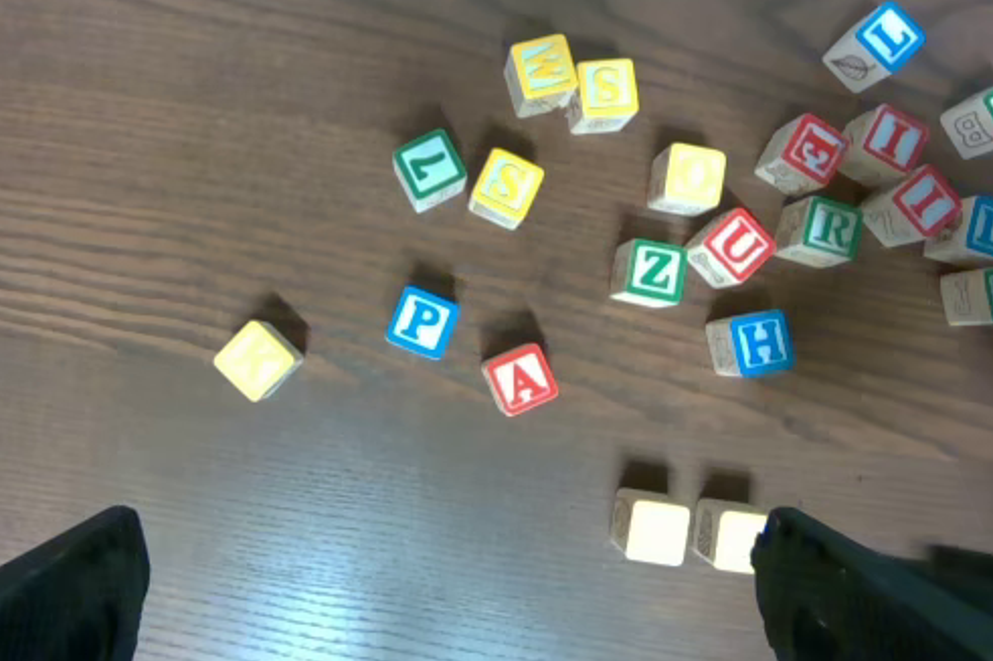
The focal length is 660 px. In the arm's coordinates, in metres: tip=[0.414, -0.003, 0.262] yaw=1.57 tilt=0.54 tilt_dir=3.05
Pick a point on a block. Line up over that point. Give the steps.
Block: pixel (874, 49)
Going straight down, the gripper lands at: (414, 416)
Gap right in the picture ≈ 0.246 m
Gap up in the picture ≈ 0.201 m
Picture right, in the arm's axes = (cos(yaw), sin(yaw)) = (cos(1.57), sin(1.57)) = (0.001, 1.000)
Picture up, in the arm's axes = (-sin(yaw), cos(yaw)) = (-1.000, 0.001)
Move = gap right × picture right + gap up × picture up = 0.246 × (0.001, 1.000) + 0.201 × (-1.000, 0.001) = (-0.201, 0.246) m
Target = tip + move = (0.414, -0.003) + (-0.201, 0.246) = (0.213, 0.243) m
Distance to move = √((-0.201)² + 0.246²) = 0.318 m
Lined up already (within 0.02 m)? 0.318 ≥ 0.02, so no
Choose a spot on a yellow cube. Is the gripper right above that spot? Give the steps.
Yellow cube: pixel (510, 178)
Going straight down, the gripper lands at: (414, 416)
Gap right in the picture ≈ 0.047 m
Gap up in the picture ≈ 0.125 m
Picture right, in the arm's axes = (cos(yaw), sin(yaw)) = (cos(1.57), sin(1.57)) = (0.001, 1.000)
Picture up, in the arm's axes = (-sin(yaw), cos(yaw)) = (-1.000, 0.001)
Move = gap right × picture right + gap up × picture up = 0.047 × (0.001, 1.000) + 0.125 × (-1.000, 0.001) = (-0.125, 0.047) m
Target = tip + move = (0.414, -0.003) + (-0.125, 0.047) = (0.289, 0.044) m
Distance to move = √((-0.125)² + 0.047²) = 0.134 m
Lined up (within 0.02 m)? 0.134 ≥ 0.02, so no
